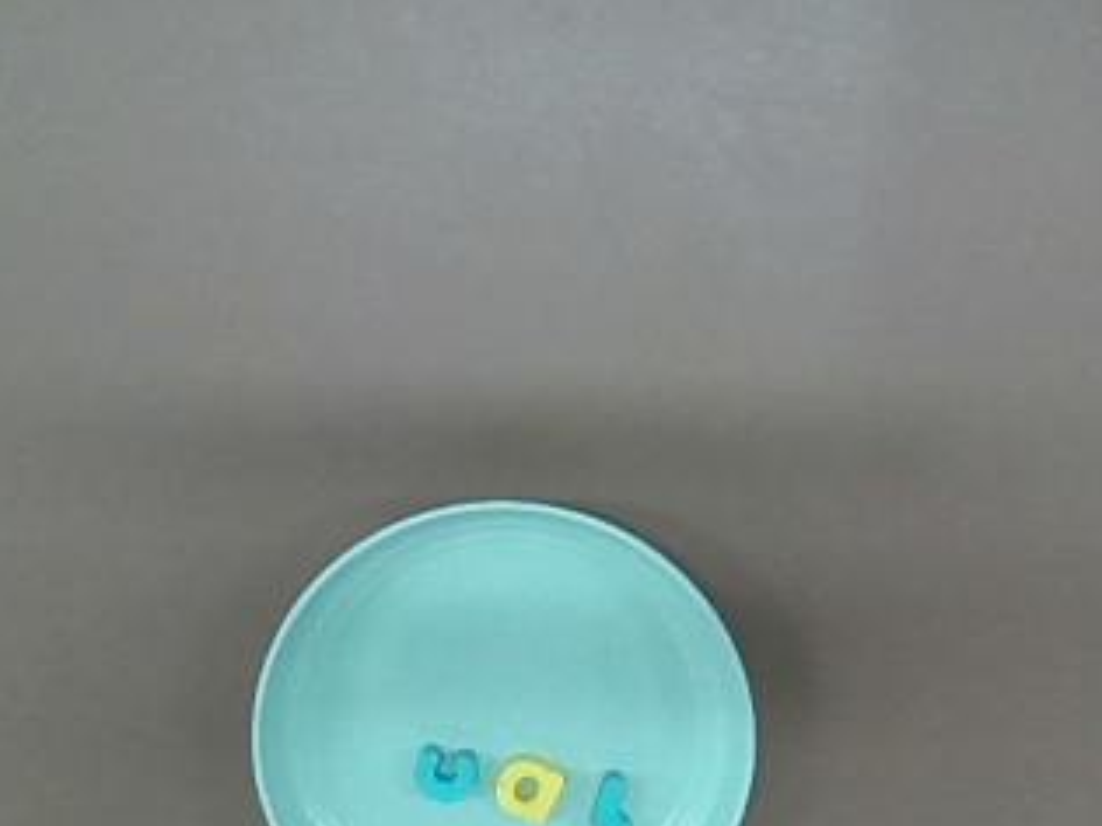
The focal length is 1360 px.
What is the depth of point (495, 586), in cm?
54.6
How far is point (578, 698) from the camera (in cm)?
55.4
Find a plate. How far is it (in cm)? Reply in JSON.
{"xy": [505, 726], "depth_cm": 55.5}
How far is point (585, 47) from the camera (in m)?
0.523
